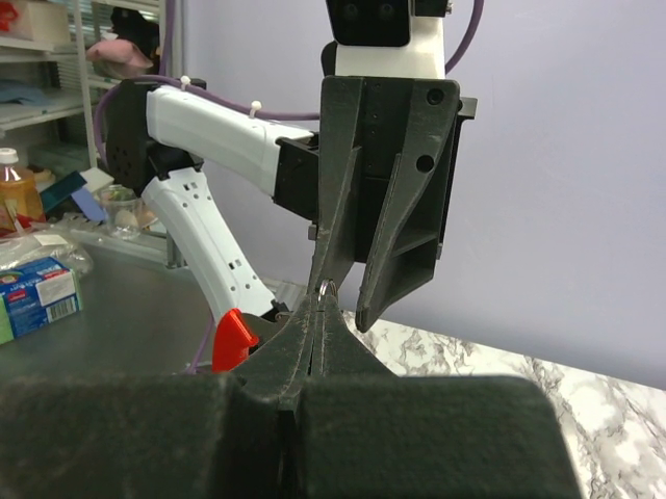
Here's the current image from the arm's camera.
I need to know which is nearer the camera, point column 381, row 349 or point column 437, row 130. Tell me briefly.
Closer: point column 437, row 130
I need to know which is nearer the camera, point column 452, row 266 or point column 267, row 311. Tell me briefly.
Closer: point column 267, row 311
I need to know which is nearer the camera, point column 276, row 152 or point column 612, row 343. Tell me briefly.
Closer: point column 276, row 152
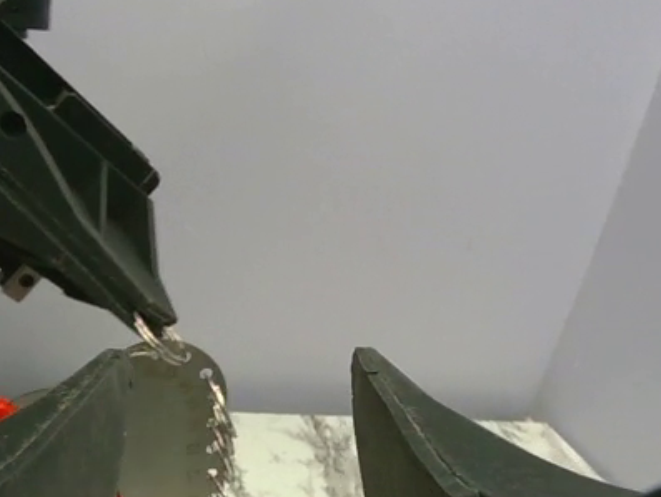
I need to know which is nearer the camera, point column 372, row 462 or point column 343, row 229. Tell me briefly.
Closer: point column 372, row 462
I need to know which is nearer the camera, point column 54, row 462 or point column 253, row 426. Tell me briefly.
Closer: point column 54, row 462
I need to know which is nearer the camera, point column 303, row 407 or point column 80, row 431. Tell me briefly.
Closer: point column 80, row 431
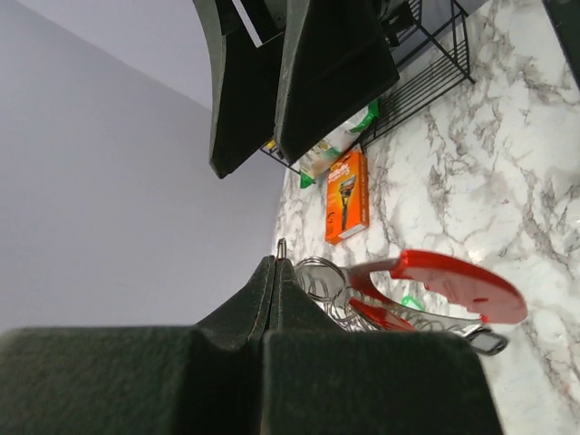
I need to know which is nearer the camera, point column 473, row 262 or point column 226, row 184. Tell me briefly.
Closer: point column 473, row 262
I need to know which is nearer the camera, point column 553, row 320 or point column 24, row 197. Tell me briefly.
Closer: point column 553, row 320
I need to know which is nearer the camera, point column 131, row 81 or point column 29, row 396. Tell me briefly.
Closer: point column 29, row 396
